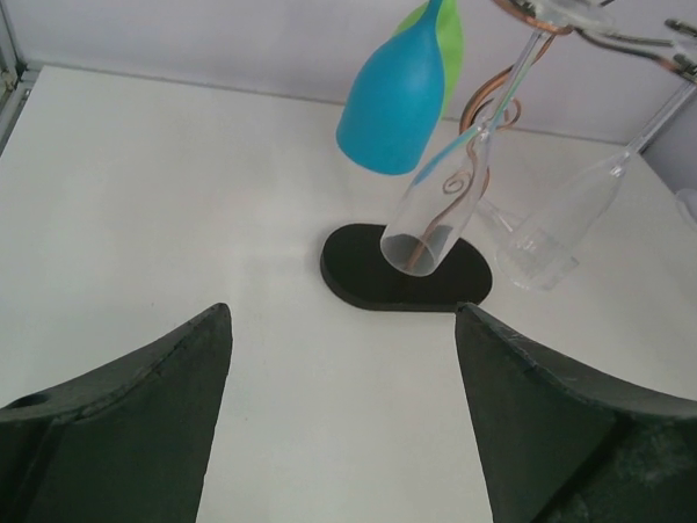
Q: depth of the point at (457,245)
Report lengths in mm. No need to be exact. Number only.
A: 593
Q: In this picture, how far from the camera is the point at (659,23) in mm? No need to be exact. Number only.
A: 777
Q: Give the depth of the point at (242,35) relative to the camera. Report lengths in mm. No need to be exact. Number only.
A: 683
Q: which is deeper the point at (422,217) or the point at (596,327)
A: point at (596,327)
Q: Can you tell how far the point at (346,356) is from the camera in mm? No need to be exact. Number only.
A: 466
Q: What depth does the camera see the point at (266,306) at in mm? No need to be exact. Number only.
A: 479
